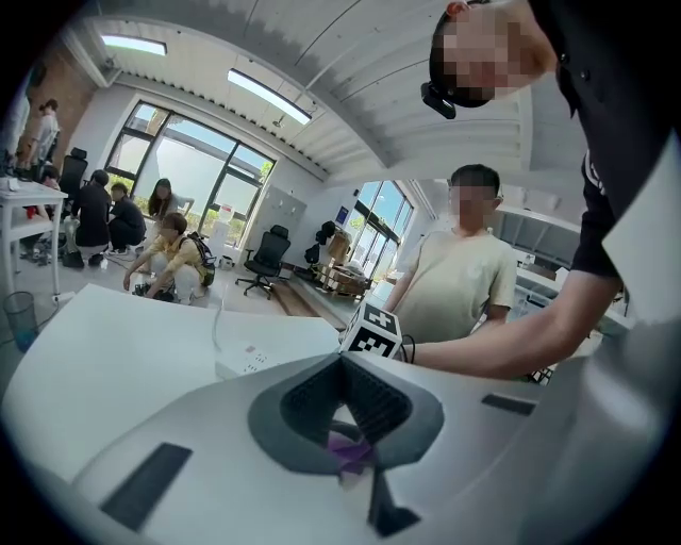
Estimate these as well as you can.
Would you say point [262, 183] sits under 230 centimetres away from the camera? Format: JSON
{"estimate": false}
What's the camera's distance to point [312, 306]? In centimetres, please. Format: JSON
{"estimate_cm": 248.0}
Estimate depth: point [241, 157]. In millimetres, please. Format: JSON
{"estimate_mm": 2591}
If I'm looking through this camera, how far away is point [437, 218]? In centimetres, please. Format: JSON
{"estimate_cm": 514.8}
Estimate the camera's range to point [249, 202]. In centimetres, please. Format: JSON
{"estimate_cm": 305.7}
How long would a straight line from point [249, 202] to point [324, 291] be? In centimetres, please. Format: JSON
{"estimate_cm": 251.2}
